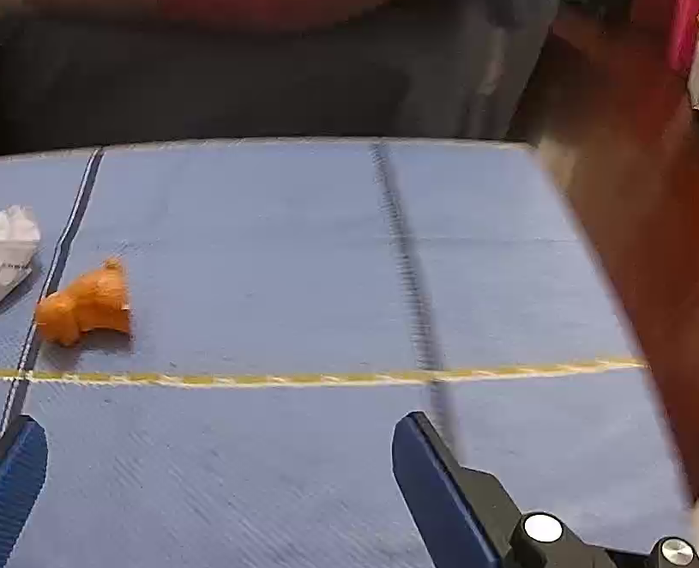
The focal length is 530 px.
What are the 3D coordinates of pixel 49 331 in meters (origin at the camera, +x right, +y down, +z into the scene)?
(-0.120, 0.020, 0.187)

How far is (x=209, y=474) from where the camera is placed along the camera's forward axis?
16.8cm

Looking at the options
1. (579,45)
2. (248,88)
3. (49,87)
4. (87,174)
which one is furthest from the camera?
(579,45)

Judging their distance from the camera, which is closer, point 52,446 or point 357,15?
point 52,446

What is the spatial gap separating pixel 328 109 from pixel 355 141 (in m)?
0.104

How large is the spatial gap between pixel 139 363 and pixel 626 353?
0.216 metres

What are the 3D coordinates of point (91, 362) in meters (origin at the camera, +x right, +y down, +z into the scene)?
(-0.102, 0.032, 0.191)

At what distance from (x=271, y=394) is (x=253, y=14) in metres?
0.296

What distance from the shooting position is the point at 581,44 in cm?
178.0

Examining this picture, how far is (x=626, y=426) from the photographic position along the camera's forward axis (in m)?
0.197

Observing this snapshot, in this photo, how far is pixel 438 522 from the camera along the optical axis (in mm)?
92

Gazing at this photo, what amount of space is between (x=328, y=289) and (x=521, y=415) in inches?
3.84

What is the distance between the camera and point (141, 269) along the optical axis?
0.739 ft

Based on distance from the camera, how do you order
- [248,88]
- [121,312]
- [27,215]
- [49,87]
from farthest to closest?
[49,87], [248,88], [27,215], [121,312]

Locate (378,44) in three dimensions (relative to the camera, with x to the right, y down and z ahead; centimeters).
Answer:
(2.9, -17.9, 36.9)

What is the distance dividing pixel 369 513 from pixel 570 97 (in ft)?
5.297

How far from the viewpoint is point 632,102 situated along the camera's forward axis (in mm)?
1529

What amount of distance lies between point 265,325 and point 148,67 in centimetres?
34.7

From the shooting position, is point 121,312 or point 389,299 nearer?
point 121,312

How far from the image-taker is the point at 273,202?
262 millimetres

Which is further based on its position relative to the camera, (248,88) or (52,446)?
(248,88)

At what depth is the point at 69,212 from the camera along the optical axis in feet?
0.809

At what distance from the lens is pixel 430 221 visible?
264 mm
